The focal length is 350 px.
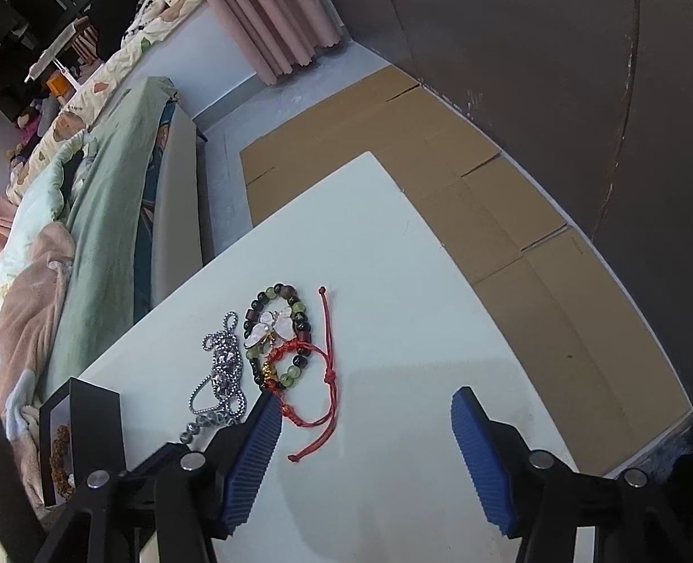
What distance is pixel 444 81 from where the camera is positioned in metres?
0.846

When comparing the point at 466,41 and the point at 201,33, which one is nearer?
the point at 466,41

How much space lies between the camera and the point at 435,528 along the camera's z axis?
139mm

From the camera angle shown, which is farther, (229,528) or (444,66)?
(444,66)

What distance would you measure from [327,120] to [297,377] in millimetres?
1108

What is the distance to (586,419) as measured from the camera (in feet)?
1.490

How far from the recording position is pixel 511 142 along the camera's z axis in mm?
705

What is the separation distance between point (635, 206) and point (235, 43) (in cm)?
164.4

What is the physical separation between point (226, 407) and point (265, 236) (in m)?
0.139

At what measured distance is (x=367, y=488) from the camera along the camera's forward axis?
16.3 cm

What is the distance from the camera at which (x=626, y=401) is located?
0.430 m

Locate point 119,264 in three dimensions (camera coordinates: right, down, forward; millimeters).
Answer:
(-436, -39, 560)

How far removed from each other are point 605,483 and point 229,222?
114.9 centimetres

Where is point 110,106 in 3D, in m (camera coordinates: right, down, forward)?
(-1.145, -0.859, 1.227)

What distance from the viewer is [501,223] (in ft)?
2.252

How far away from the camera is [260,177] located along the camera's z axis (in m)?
1.130

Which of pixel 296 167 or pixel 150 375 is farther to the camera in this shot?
pixel 296 167

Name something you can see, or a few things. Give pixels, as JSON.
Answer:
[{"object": "red cord bracelet", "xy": [329, 374]}]
